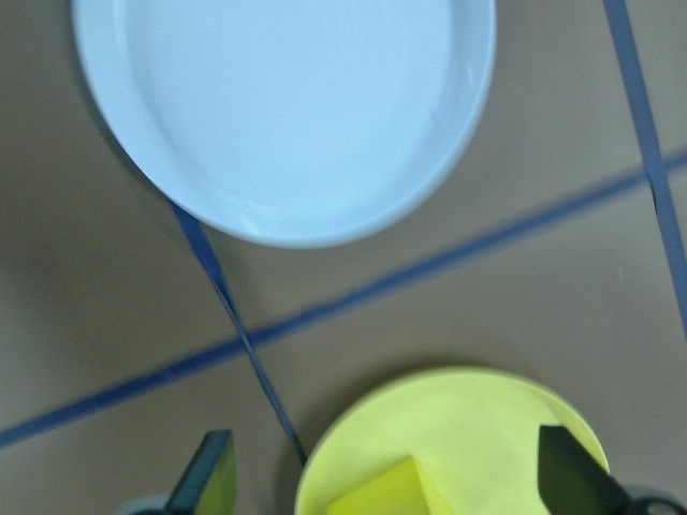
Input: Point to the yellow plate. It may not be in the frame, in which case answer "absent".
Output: (482,429)
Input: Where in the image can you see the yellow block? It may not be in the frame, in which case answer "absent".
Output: (382,495)
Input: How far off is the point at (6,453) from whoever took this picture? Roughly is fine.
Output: The point at (6,453) sits about 299mm away.
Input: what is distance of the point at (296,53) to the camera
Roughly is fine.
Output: The depth is 249mm.
